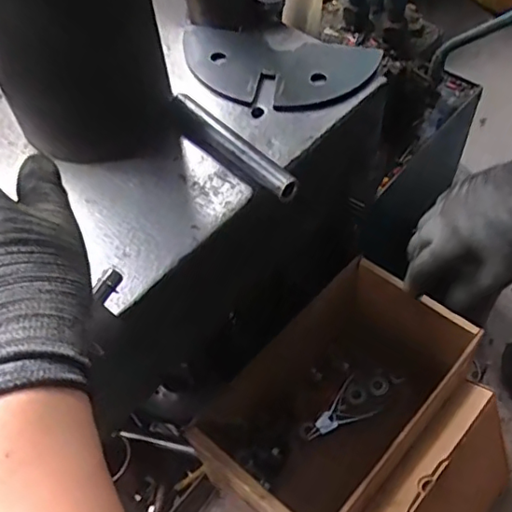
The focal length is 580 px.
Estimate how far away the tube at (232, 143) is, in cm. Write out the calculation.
Opposite edges: (170, 104), (292, 197)
Physical size parallel to the image plane: about 12.9 cm
Size in the image = sqrt((292 - 170)^2 + (197 - 104)^2) = 153 px
Distance = focal length * physical size / size in the image = 580 * 12.9 / 153 = 48.9 cm
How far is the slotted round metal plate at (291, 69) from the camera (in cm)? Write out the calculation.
Opposite edges: (183, 43), (378, 69)
Physical size parallel to the image plane: about 18.8 cm
Size in the image = sqrt((378 - 183)^2 + (69 - 43)^2) = 197 px
Distance = focal length * physical size / size in the image = 580 * 18.8 / 197 = 55.4 cm
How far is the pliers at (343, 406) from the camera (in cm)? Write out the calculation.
Opposite edges: (306, 435), (379, 405)
Physical size parallel to the image plane: about 11.0 cm
Size in the image = sqrt((379 - 306)^2 + (435 - 405)^2) = 79 px
Distance = focal length * physical size / size in the image = 580 * 11.0 / 79 = 80.8 cm
